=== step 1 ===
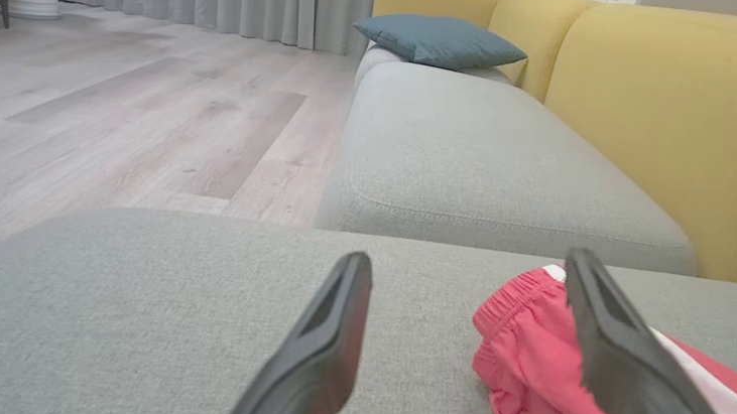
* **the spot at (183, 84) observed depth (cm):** 227
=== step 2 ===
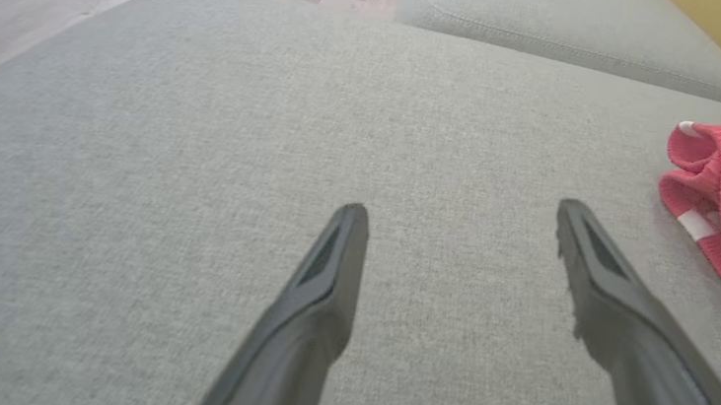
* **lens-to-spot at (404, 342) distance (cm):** 20
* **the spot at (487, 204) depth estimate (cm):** 26
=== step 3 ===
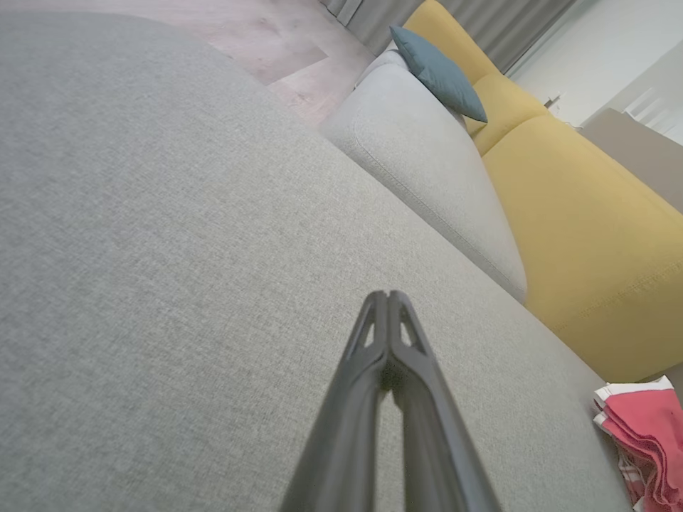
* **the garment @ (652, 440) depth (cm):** 32
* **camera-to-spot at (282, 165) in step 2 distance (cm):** 26
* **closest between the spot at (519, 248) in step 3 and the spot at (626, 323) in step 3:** spot at (626, 323) in step 3
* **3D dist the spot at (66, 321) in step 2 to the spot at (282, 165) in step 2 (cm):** 11
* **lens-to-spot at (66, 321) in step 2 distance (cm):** 20
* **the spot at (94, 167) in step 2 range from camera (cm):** 26
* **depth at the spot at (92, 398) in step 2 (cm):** 18
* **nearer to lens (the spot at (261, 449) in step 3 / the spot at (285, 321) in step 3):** spot at (261, 449) in step 3
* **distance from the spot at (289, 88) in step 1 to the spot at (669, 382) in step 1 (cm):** 255
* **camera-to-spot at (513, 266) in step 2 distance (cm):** 23
